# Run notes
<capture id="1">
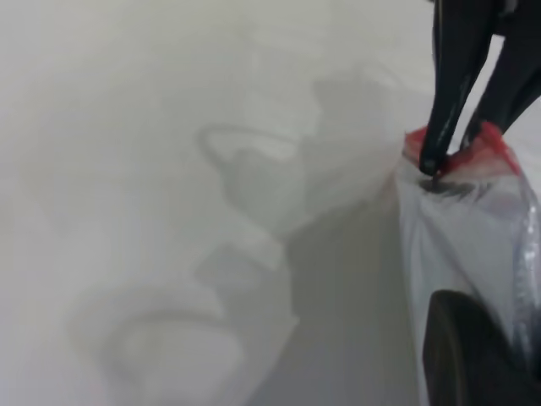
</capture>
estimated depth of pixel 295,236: 304mm
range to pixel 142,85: 358mm
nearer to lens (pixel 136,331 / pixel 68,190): pixel 136,331
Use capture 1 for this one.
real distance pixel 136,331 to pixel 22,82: 185mm
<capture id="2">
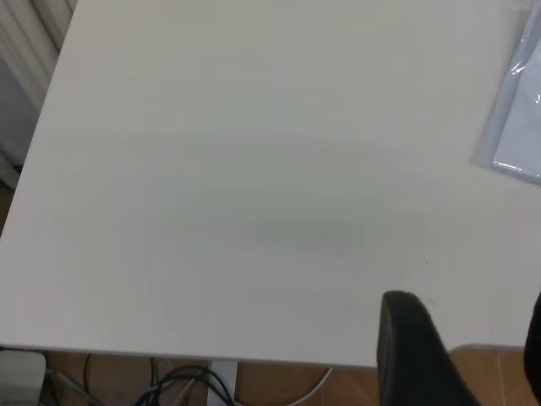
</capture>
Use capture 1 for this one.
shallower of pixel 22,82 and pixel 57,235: pixel 57,235
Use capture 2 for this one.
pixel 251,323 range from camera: 476mm
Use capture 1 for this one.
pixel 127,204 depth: 281mm
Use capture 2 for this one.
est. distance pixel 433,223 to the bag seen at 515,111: 165mm
